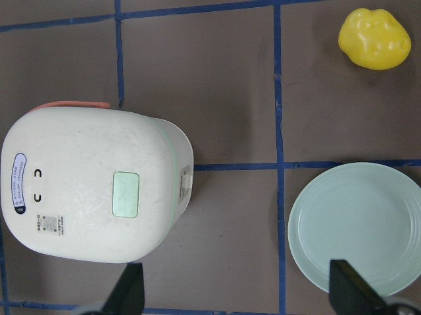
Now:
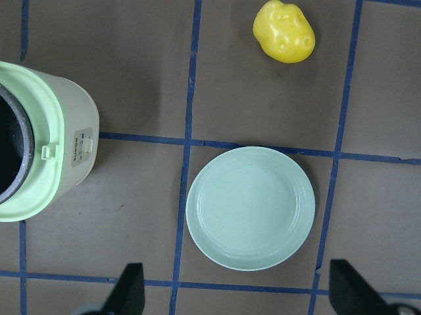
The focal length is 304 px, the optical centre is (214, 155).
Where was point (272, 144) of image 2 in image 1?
[373, 158]
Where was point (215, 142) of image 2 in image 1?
[310, 163]
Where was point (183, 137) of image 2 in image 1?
[275, 161]
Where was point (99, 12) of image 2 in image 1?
[183, 53]
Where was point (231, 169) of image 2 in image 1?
[332, 189]
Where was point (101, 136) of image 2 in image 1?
[195, 169]
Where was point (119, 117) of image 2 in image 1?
[210, 149]
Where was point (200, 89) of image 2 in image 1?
[288, 110]
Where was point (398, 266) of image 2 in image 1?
out of view
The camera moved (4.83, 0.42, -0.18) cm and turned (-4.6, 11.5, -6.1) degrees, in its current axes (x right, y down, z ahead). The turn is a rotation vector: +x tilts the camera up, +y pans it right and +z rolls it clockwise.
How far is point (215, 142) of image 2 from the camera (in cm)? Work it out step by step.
Match in image 1: (310, 163)
Lens distortion: small
Corrected for the turn = (310, 163) rotated by (4.6, -11.5, 6.1) degrees = (246, 145)
Disparity in x = 246 - 215 = 31 px
Pixels from centre = 246 - 214 = 32 px
Depth = (focal length × move right - pixels from centre × move ahead) / disparity = (304 × 4.83 - 32 × (-0.18)) / 31 = (1468.32 - (-5.76)) / 31 = 1474.08 / 31 = 47.6 cm
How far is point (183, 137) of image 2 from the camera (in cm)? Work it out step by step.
Match in image 1: (275, 161)
Lens distortion: small
Corrected for the turn = (275, 161) rotated by (4.6, -11.5, 6.1) degrees = (214, 140)
Disparity in x = 214 - 183 = 31 px
Pixels from centre = 214 - 214 = 0 px
Depth = (focal length × move right - pixels from centre × move ahead) / disparity = (304 × 4.83 - 0 × (-0.18)) / 31 = (1468.32 - 0) / 31 = 1468.32 / 31 = 47.4 cm
